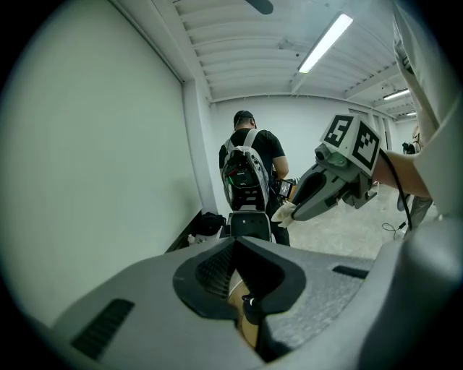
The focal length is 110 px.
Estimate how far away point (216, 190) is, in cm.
169.4
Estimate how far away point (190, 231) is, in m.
1.365
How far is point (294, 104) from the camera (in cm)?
219.1
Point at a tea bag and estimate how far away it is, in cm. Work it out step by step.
Location: (283, 214)
Edge pixels: (278, 208), (292, 221)
Apparent size = √((292 - 278)² + (221 - 208)²) = 19 px
True size ≈ 3.5 cm
Distance = focal length × true size / apparent size = 110 × 3.5 / 19 = 20.3 cm
